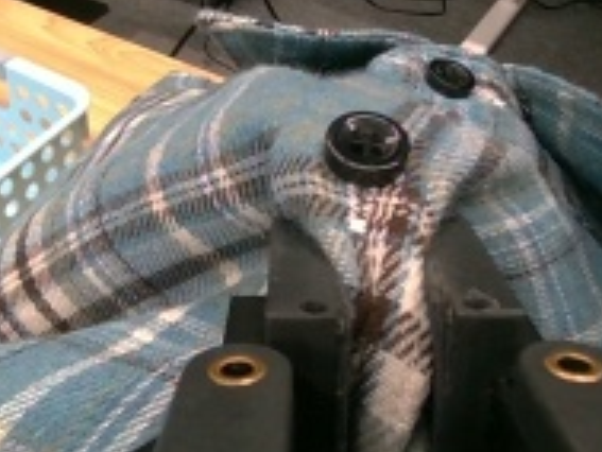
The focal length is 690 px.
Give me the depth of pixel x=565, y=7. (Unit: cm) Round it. About 196 centimetres.
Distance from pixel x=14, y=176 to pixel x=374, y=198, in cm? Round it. About 28 centimetres.
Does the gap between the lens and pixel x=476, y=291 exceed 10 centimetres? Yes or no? No.
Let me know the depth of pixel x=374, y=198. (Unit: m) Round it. About 0.10 metres.
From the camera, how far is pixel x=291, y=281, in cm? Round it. About 9 centimetres.
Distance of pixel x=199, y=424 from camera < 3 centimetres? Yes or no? No.
